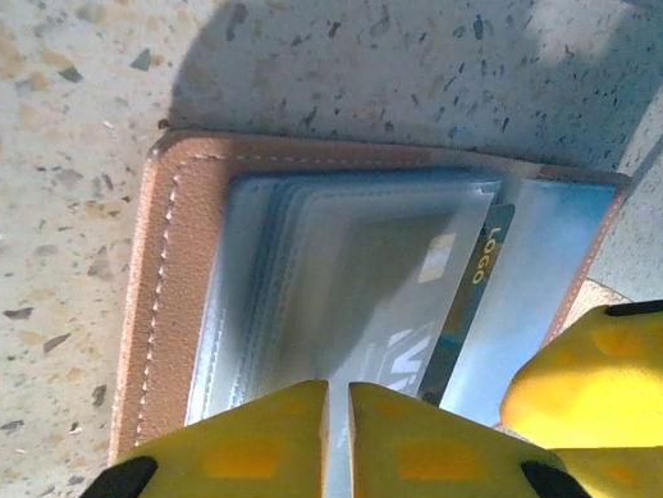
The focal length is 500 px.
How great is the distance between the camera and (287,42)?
7.3 centimetres

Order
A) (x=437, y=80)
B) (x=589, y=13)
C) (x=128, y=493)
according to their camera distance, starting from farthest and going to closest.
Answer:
(x=589, y=13), (x=437, y=80), (x=128, y=493)

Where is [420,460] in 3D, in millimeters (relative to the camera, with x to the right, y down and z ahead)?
(12, 28, 68)

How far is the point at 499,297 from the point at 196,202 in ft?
0.33

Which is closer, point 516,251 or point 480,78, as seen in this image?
point 480,78

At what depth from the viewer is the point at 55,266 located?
67 millimetres

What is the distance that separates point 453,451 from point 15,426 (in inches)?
2.52

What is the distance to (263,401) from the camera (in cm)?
8.1

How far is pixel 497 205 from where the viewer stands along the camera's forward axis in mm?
120

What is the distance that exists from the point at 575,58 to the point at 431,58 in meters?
0.06

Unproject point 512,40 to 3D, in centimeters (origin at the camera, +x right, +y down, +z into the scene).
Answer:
(4.0, -4.6, 10.6)

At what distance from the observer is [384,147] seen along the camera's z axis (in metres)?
0.09

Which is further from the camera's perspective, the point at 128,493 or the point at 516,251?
the point at 516,251

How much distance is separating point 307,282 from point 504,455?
40mm

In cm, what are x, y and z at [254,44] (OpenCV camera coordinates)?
(-1.1, -2.9, 6.9)

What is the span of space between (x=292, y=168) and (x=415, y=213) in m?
0.03

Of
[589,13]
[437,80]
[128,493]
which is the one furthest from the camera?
[589,13]

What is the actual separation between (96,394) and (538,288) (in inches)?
5.13

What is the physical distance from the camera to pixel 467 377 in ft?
0.50

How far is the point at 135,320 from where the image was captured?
0.244 feet

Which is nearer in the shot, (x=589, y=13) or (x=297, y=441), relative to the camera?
(x=297, y=441)

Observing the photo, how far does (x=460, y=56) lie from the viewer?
9.8cm

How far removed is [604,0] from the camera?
122 millimetres
